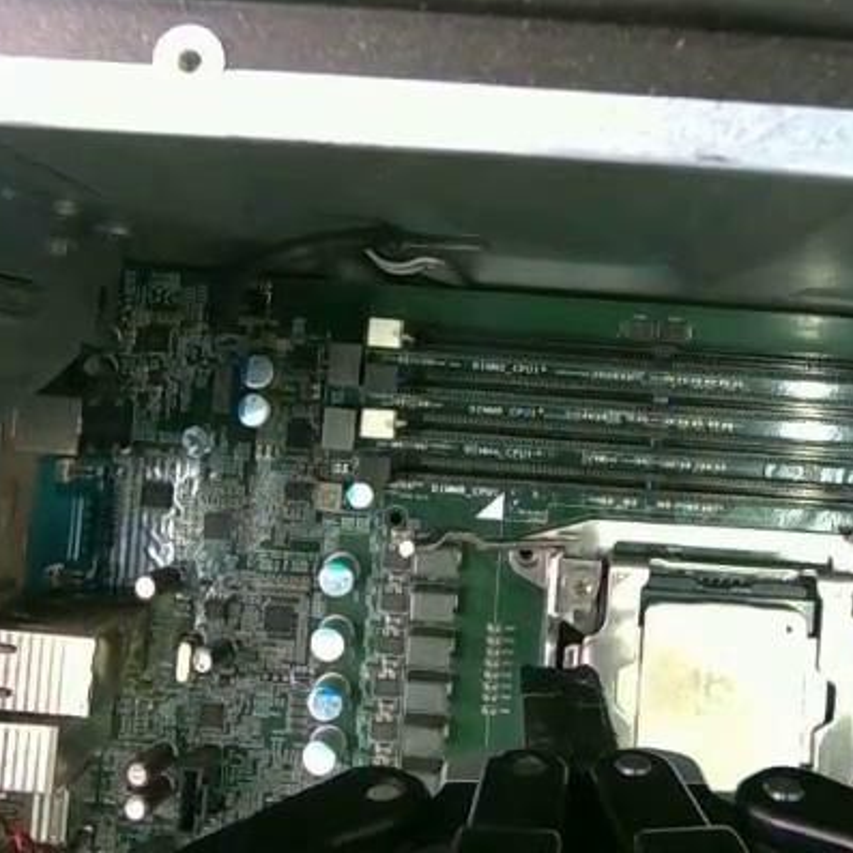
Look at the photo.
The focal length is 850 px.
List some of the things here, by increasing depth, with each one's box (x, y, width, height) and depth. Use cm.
1. cylindrical capacitor: [122, 774, 52, 47]; 18.9 cm
2. cylindrical capacitor: [125, 741, 51, 48]; 19.2 cm
3. cylindrical capacitor: [301, 726, 45, 52]; 19.4 cm
4. cylindrical capacitor: [307, 673, 43, 51]; 19.4 cm
5. cylindrical capacitor: [309, 615, 46, 49]; 19.5 cm
6. cylindrical capacitor: [133, 567, 52, 35]; 19.5 cm
7. cylindrical capacitor: [191, 638, 45, 37]; 19.6 cm
8. cylindrical capacitor: [318, 552, 41, 45]; 19.6 cm
9. cylindrical capacitor: [344, 481, 32, 28]; 19.7 cm
10. cylindrical capacitor: [236, 393, 35, 37]; 19.9 cm
11. cylindrical capacitor: [241, 355, 34, 36]; 19.9 cm

